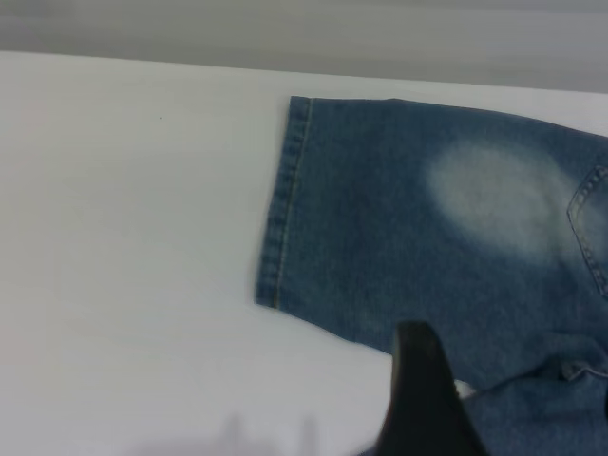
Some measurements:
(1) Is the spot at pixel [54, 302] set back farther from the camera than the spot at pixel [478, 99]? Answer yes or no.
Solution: no
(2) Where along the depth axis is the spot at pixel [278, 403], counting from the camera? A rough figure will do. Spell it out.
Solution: forty centimetres
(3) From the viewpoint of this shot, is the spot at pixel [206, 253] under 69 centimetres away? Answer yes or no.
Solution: yes
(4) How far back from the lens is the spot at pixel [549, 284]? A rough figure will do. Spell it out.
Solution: forty-six centimetres
